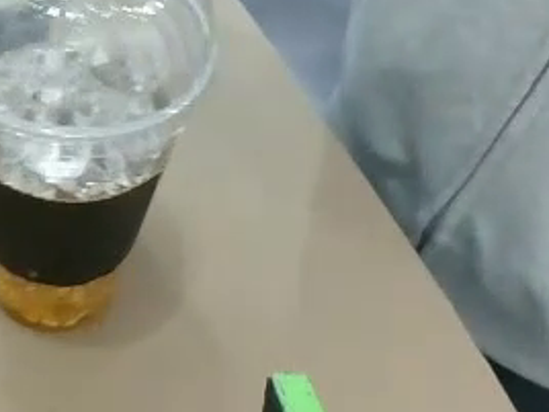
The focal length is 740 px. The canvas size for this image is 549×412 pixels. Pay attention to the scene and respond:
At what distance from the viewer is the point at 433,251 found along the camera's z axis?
18.33 inches

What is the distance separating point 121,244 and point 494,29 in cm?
23.8

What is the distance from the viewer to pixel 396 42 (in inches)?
17.51

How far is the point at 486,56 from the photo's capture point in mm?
394

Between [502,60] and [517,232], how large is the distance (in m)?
0.097

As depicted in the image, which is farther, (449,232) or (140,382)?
(449,232)

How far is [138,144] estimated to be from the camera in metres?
0.212

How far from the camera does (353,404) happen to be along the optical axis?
33.3 cm

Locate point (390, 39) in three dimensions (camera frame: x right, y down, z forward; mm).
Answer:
(73, -101, 449)

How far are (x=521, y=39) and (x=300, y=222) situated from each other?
0.153m

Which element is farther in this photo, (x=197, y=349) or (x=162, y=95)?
(x=197, y=349)

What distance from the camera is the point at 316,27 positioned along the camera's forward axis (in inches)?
81.18

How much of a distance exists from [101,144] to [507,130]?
0.264 m

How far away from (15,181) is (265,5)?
193.7 cm

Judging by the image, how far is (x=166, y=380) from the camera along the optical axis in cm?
31.4

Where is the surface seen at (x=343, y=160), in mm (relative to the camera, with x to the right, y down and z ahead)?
(40, -26, 428)

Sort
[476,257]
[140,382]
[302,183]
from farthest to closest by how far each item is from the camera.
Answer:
[476,257]
[302,183]
[140,382]

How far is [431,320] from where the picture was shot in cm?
37.5

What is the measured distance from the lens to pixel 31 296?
0.940 ft

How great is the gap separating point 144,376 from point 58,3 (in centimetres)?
17.5

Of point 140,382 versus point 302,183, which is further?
point 302,183

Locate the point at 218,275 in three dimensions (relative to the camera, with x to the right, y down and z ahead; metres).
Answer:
(-0.027, 0.034, 0.356)

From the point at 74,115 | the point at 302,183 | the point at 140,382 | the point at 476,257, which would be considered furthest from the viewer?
the point at 476,257
